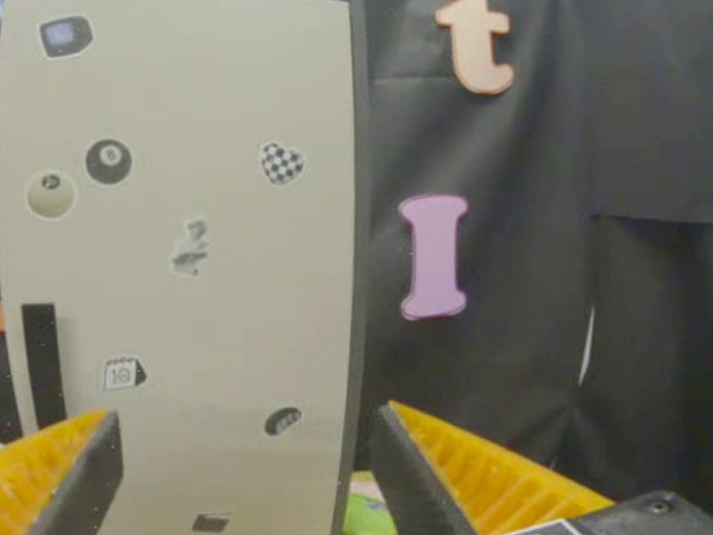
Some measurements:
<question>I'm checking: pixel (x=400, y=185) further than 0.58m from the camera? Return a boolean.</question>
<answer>true</answer>
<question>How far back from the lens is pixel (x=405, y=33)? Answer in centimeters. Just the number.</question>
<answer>106.3</answer>
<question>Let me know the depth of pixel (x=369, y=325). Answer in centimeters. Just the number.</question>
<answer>114.1</answer>
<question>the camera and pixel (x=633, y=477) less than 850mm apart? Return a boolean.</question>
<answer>false</answer>
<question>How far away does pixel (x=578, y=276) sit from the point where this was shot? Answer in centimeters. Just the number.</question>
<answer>122.9</answer>
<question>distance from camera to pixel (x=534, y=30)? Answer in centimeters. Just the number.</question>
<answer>112.1</answer>
